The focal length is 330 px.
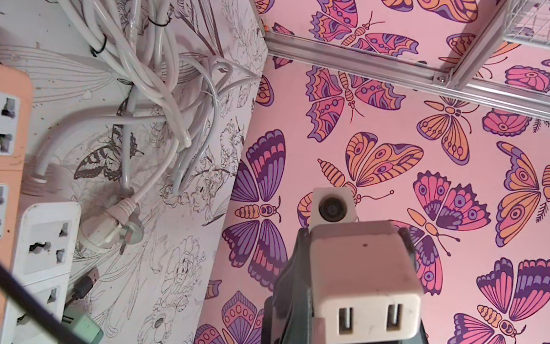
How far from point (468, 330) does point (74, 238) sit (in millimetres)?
672

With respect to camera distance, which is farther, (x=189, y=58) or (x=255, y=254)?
(x=255, y=254)

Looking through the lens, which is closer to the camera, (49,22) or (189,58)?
(49,22)

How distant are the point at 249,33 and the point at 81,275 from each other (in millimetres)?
450

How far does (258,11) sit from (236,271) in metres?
0.49

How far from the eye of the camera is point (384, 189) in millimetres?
665

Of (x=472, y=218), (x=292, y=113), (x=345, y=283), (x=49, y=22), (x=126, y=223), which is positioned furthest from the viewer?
(x=292, y=113)

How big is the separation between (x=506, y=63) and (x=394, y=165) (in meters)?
0.26

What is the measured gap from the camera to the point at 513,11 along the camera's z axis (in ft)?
1.34

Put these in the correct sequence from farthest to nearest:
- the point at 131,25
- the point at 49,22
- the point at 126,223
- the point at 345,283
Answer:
1. the point at 126,223
2. the point at 131,25
3. the point at 49,22
4. the point at 345,283

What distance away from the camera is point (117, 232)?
1.093 ft

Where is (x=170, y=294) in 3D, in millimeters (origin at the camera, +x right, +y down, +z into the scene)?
(-159, 182, 526)

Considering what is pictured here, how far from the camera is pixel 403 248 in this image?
12.9 centimetres

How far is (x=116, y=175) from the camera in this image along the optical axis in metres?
0.36

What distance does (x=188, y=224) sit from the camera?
0.54 meters

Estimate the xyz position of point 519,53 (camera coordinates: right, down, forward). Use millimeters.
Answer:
(417, -189, 528)

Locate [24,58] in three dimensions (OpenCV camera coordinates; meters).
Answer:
(-0.167, -0.070, 0.258)

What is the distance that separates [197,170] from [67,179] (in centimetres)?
22.8

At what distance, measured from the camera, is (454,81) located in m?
0.61

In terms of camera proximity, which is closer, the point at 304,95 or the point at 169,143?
the point at 169,143

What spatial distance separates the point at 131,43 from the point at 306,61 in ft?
1.53

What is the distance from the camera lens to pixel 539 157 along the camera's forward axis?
60.9 centimetres

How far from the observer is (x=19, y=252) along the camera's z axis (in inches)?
9.54
